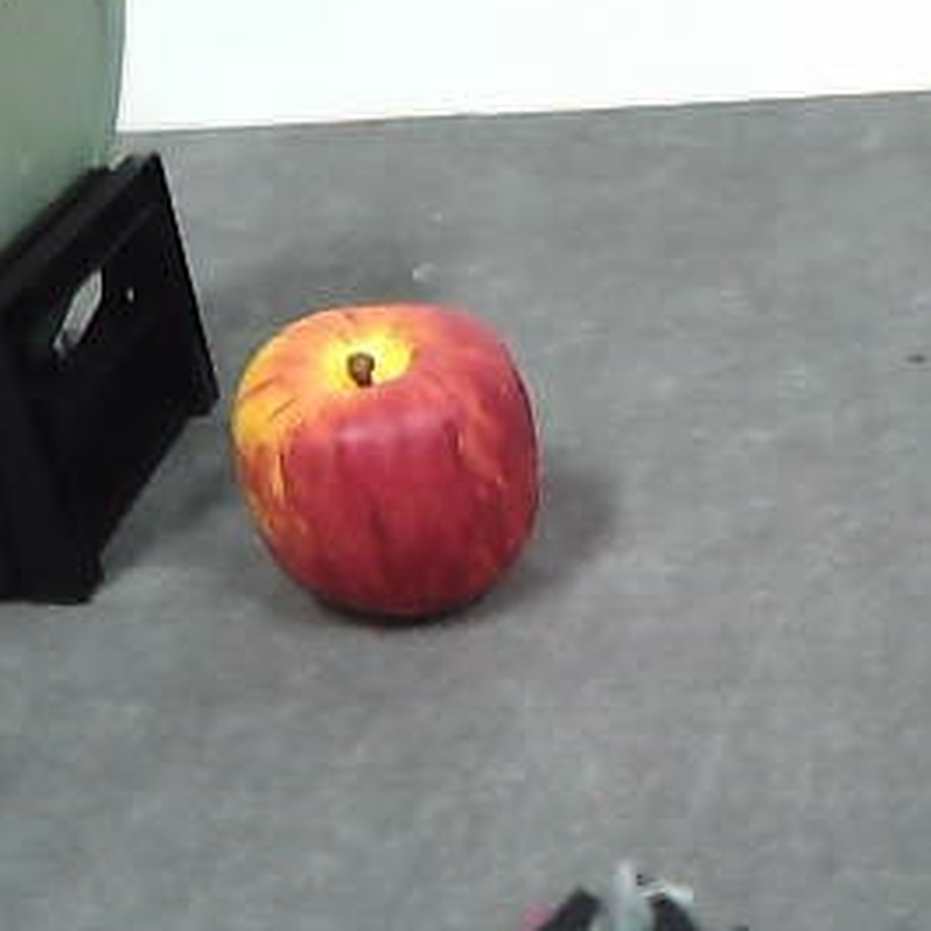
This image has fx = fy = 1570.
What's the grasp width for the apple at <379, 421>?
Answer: 3 in.
